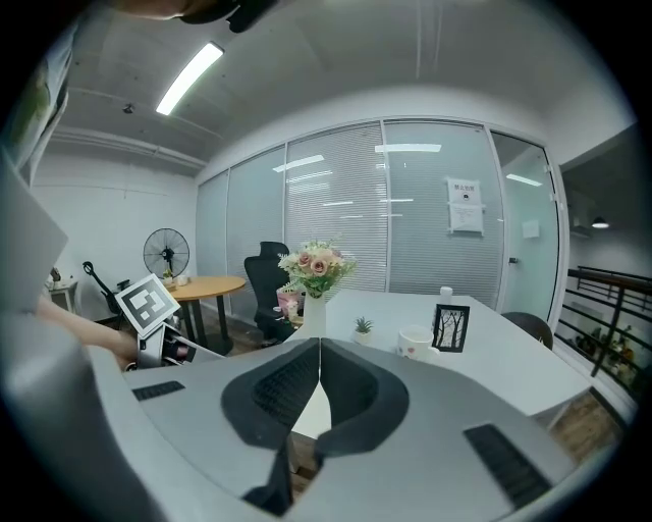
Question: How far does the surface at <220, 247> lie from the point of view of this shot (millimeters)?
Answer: 2141 millimeters

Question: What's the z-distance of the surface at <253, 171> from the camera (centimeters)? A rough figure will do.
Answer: 179 centimeters

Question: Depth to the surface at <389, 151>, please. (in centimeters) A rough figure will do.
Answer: 119 centimeters

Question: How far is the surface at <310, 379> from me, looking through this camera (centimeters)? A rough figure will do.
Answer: 9 centimeters

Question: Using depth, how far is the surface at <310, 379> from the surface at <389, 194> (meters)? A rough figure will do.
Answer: 1.45 meters

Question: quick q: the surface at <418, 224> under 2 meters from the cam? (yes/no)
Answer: yes

